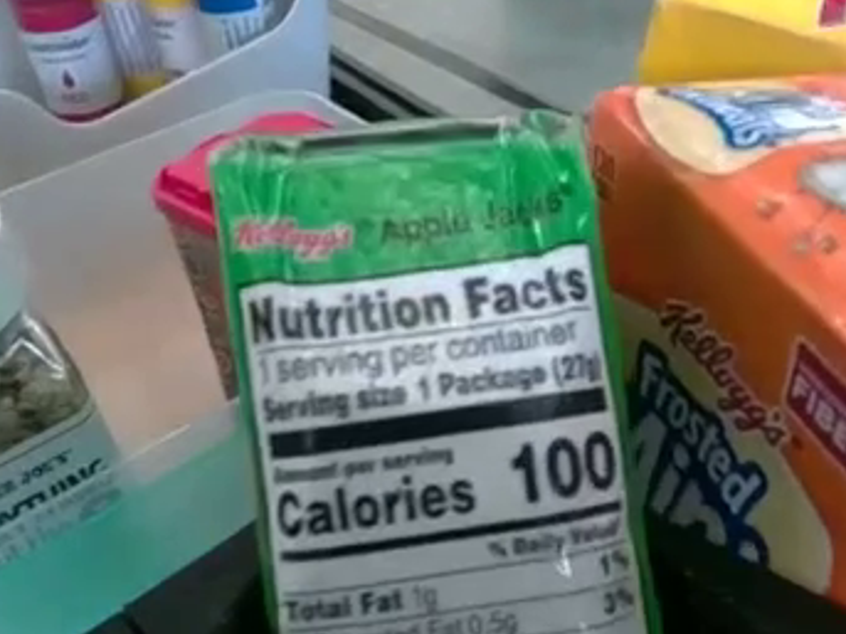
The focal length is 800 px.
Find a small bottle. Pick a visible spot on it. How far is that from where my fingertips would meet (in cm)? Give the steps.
Where the fingertips would meet: pixel (471, 547), depth: about 10.9 cm
Small bottle: pixel (65, 38), depth: about 34.5 cm
Ahead = object depth - fingertip depth = 34.5 - 10.9 = 23.6 cm
Right of the fingertips: about -15.3 cm
Down from the fingertips: about -18.1 cm
Total distance = sqrt(ahead^2 + right^2 + down^2) = sqrt(23.6^2 + (-15.3)^2 + (-18.1)^2) = 33.4 cm
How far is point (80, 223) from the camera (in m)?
0.273
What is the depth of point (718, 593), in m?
0.080
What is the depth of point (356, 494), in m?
0.077
